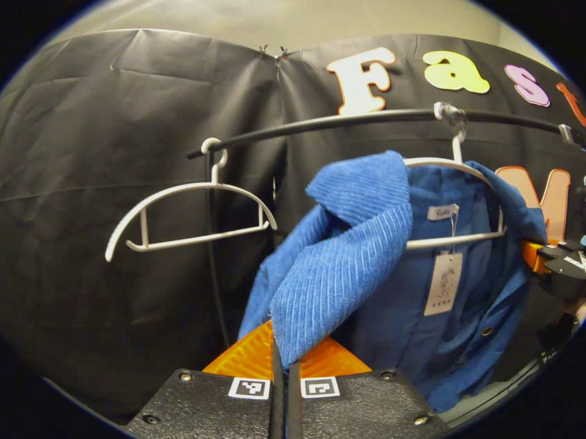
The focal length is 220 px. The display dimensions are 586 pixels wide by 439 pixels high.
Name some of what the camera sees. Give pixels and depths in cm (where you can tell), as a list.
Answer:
- blue jacket [343,271]
- dark rail [369,120]: 24.1 cm

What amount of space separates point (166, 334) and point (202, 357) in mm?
171

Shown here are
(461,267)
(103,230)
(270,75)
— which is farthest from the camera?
(270,75)

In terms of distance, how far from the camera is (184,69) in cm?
49.1

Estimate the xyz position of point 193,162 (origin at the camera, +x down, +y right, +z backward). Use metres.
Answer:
(-0.172, -0.261, -0.523)

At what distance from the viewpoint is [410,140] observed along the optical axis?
58.8cm

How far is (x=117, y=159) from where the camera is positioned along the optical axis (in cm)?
35.0

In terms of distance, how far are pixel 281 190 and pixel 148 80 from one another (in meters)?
0.657

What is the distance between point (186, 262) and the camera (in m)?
0.495

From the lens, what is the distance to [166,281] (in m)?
0.447

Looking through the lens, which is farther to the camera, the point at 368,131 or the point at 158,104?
the point at 368,131

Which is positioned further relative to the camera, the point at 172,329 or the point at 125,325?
the point at 172,329

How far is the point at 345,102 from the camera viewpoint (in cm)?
68.0

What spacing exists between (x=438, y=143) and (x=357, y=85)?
0.372 metres

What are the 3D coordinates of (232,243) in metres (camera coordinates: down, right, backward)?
(0.083, -0.185, -0.653)

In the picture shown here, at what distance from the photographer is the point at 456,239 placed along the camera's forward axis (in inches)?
7.44

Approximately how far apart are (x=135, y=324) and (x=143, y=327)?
0.97 inches

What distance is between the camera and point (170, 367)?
16.36 inches
